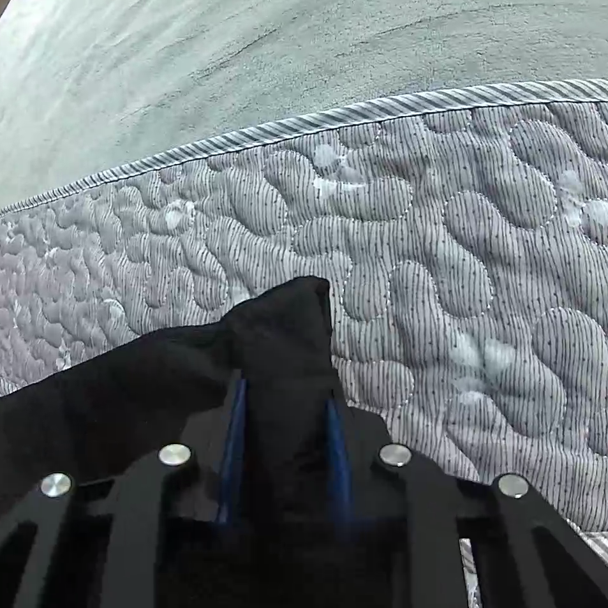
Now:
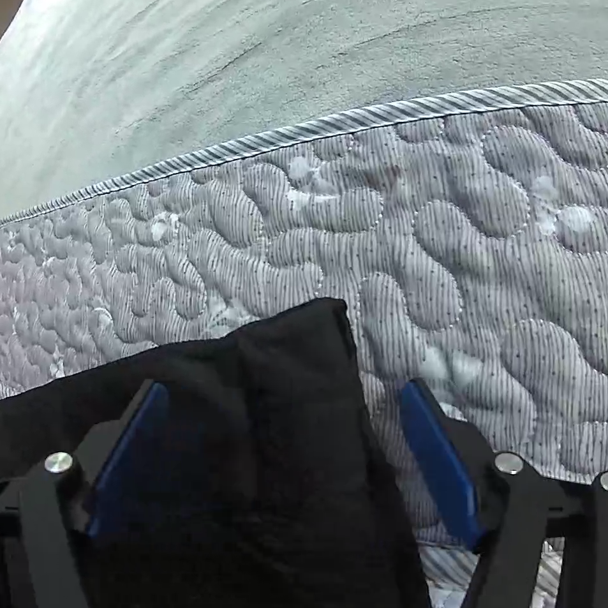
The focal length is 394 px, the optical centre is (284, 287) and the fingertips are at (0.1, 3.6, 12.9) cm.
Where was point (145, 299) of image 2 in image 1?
[160, 290]
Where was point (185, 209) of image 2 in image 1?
[202, 197]
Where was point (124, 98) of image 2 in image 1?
[128, 85]
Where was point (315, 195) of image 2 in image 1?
[342, 183]
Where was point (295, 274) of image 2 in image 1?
[323, 263]
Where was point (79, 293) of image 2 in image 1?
[86, 285]
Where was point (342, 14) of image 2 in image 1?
[361, 4]
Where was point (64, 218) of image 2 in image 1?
[67, 207]
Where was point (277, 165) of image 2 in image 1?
[302, 152]
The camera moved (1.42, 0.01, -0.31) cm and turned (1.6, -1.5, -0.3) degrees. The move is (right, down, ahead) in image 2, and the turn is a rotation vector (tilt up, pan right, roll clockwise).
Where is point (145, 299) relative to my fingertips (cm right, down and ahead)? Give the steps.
Match in image 1: (160, 290)
Lens distortion: too large to triangulate
Depth ≈ 18.6 cm
Right of the camera ≈ -6.9 cm
Down from the camera ≈ 0.6 cm
From the fingertips = (right, down, depth) - fingertips = (-6.9, 0.6, 18.6) - (0.1, 3.6, 12.9) = (-7.0, -3.0, 5.7) cm
Between the fingers? no
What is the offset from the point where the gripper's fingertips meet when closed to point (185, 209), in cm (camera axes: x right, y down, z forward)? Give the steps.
Match in image 1: (202, 197)
Lens distortion: small
Without the rotation = (202, 197) rotated by (-1.6, 1.5, 0.3) degrees = (214, 209)
Shift in x = 214 - 185 = 29 px
Pixels from centre = 214 - 284 = -70 px
Depth = (focal length * move right - pixels from centre * move ahead) / shift = (394 * 1.42 - (-70) * (-0.31)) / 29 = (559.48 - 21.7) / 29 = 537.78 / 29 = 18.5 cm
Right of the camera ≈ -4.8 cm
Down from the camera ≈ -3.8 cm
From the fingertips = (right, down, depth) - fingertips = (-4.8, -3.8, 18.5) - (0.1, 3.6, 12.9) = (-4.9, -7.4, 5.6) cm
Between the fingers? no
